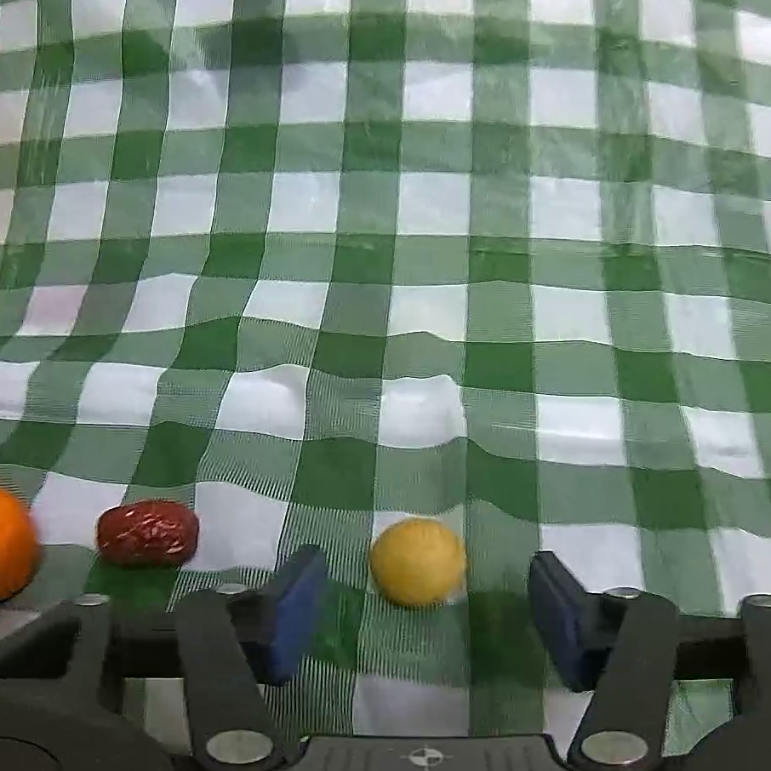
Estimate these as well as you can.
**Question:** Seen from the wrist camera, is moving the brown date located at (147, 533) toward the small yellow fruit located at (417, 559) a move to the right or to the left?
**Answer:** right

**Question:** From the camera's viewpoint, does the brown date located at (147, 533) sit closer or farther than the green-and-white checked cloth located at (663, 214)?
**Answer:** closer

**Question:** To get the green-and-white checked cloth located at (663, 214) over to the brown date located at (147, 533), would it have to go right or left in the image?
**Answer:** left

